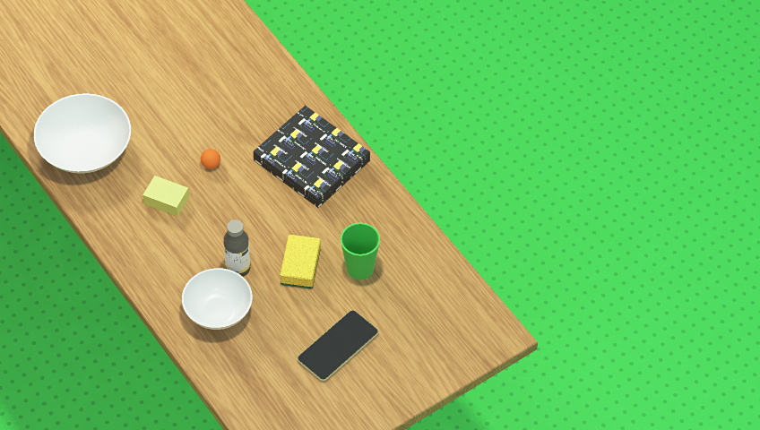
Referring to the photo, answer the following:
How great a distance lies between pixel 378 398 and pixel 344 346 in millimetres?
125

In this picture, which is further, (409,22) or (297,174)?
(409,22)

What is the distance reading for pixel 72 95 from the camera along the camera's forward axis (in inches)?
183.58

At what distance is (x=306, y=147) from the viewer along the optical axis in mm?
4623

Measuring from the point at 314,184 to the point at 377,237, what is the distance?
215mm

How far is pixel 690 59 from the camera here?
5.836 m

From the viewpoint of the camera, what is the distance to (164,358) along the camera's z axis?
5.330 m

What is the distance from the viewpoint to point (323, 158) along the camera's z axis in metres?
4.608

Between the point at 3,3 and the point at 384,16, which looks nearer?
the point at 3,3

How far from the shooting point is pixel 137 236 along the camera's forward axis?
14.889ft

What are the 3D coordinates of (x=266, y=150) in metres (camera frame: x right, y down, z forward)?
(-0.223, -0.128, 4.618)

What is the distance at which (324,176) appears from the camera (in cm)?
458.2

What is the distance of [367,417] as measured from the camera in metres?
4.313

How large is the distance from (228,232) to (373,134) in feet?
4.440

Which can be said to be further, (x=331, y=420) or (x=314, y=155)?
(x=314, y=155)

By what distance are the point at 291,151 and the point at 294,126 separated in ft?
0.203

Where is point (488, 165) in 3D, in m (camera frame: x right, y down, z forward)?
(0.262, -0.120, 5.647)
